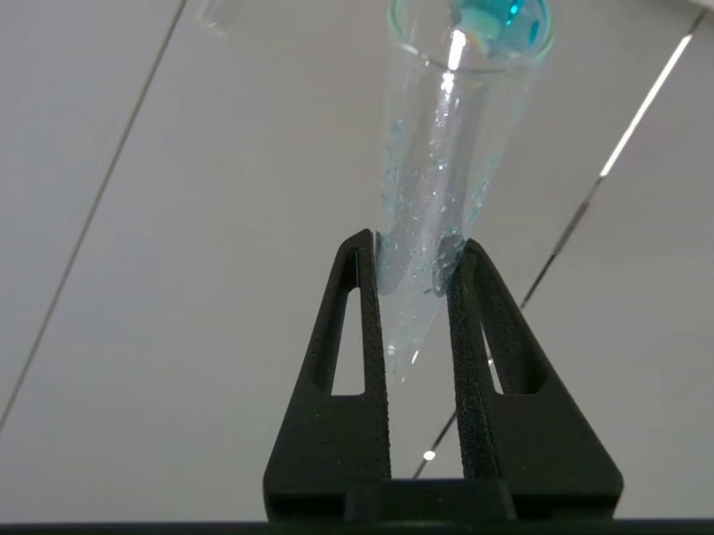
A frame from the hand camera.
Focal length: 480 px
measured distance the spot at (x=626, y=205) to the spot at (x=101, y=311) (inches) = 19.3
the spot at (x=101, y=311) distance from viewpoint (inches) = 19.4
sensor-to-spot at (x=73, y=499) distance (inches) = 20.6
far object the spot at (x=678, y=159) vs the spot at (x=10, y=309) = spot at (x=10, y=309)
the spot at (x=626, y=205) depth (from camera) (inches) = 13.8
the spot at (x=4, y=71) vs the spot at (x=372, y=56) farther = spot at (x=4, y=71)
